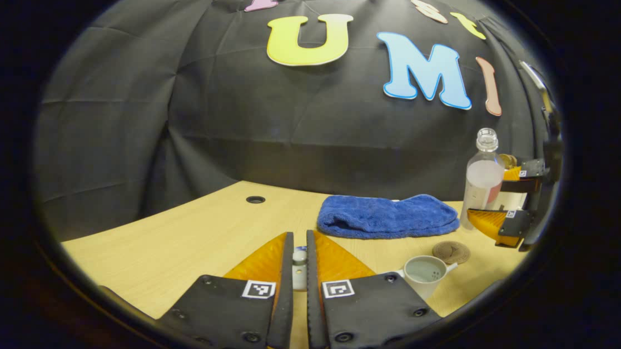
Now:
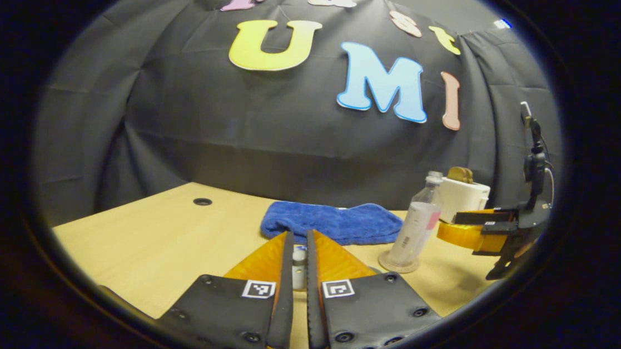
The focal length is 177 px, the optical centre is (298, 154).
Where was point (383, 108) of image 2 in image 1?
[430, 95]
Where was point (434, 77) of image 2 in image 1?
[470, 63]
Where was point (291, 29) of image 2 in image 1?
[324, 23]
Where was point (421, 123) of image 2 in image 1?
[466, 110]
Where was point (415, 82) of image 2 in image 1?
[455, 68]
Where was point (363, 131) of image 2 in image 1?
[413, 120]
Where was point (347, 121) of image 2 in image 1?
[395, 111]
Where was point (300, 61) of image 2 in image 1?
[341, 54]
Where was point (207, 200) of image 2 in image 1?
[260, 198]
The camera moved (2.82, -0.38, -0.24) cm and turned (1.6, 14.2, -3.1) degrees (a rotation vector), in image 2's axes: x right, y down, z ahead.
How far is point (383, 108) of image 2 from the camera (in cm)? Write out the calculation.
Match in image 1: (430, 95)
Lens distortion: too large to triangulate
Depth ≈ 55.8 cm
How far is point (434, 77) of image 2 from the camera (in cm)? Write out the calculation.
Match in image 1: (470, 63)
Lens distortion: too large to triangulate
Depth ≈ 53.0 cm
